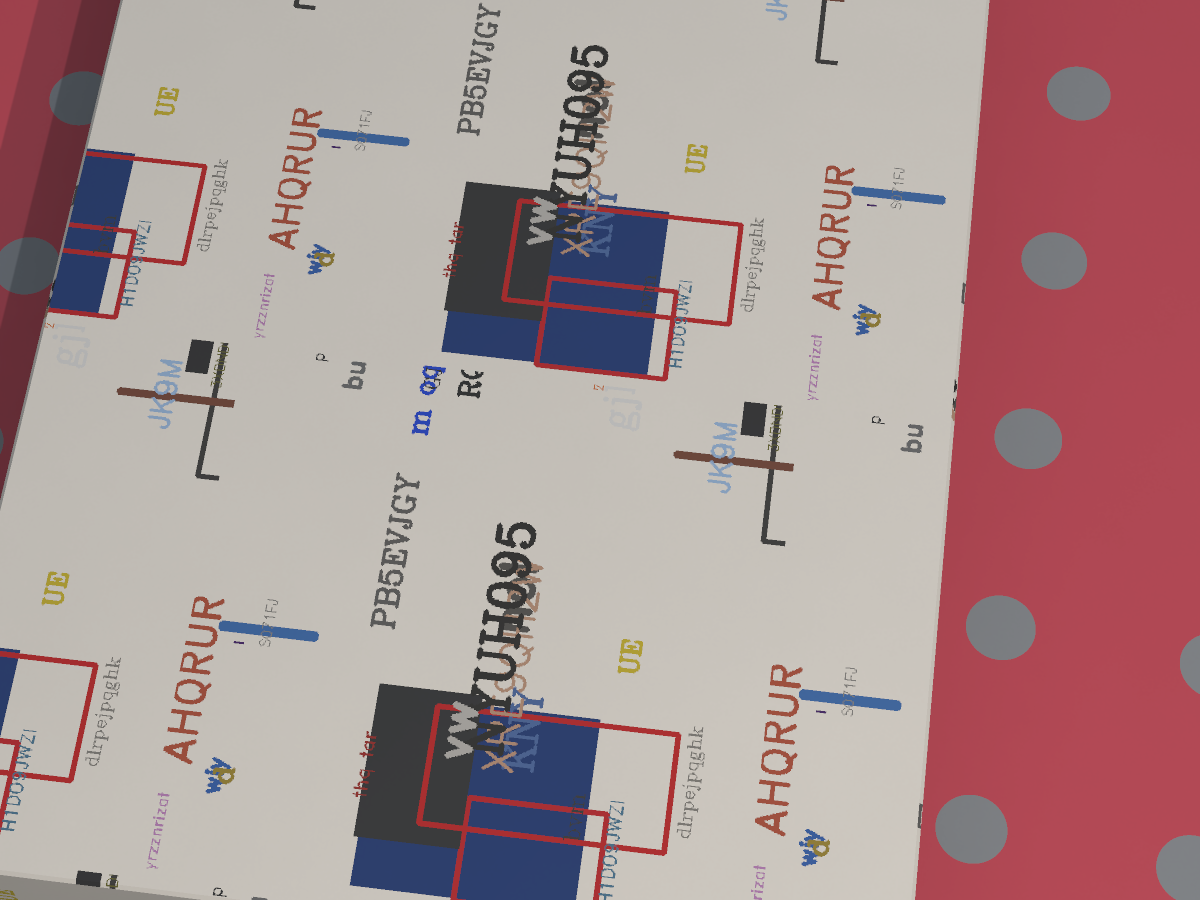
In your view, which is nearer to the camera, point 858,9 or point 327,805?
point 327,805

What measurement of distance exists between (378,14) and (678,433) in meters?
0.132

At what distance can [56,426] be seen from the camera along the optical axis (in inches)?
25.14

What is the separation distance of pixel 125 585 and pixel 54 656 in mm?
22

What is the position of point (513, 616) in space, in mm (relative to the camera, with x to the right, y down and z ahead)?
(-19, 36, 618)

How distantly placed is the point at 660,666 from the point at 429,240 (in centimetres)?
11.7

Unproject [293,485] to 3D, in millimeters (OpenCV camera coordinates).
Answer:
(-67, 8, 632)

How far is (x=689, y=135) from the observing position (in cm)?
67.1

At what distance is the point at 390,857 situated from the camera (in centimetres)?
59.5

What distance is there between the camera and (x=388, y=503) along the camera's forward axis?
630 millimetres

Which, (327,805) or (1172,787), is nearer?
(327,805)

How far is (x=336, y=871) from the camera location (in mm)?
594

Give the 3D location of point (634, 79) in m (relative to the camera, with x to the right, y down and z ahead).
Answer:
(0.008, -0.087, 0.678)

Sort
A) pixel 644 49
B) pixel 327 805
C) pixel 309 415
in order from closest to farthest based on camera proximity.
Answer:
1. pixel 327 805
2. pixel 309 415
3. pixel 644 49

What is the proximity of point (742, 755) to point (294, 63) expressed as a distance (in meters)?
0.201

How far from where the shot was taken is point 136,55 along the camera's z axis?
0.681 metres

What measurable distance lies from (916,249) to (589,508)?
99mm

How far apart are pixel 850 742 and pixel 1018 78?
21.9 centimetres

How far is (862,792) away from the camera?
60.1 centimetres

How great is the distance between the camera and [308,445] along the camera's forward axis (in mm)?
636

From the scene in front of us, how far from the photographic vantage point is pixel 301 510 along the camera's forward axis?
62.9 cm

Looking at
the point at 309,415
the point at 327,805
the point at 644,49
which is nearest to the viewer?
the point at 327,805

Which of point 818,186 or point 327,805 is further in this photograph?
point 818,186
